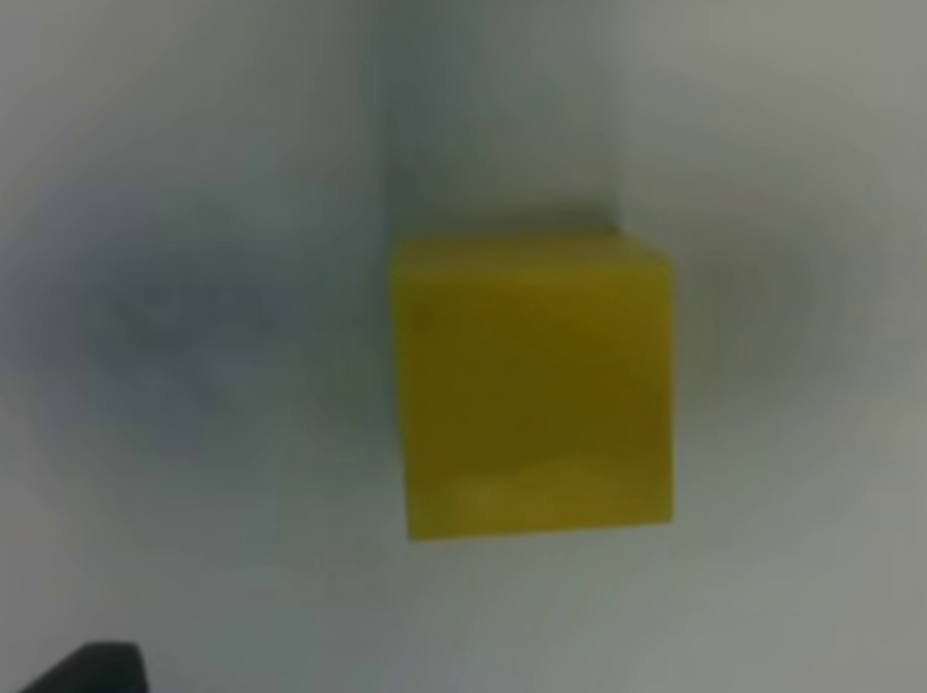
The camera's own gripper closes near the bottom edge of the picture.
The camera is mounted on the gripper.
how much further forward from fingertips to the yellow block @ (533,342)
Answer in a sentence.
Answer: Along where the gripper points, the separation between its tips and the yellow block @ (533,342) is 5 cm.
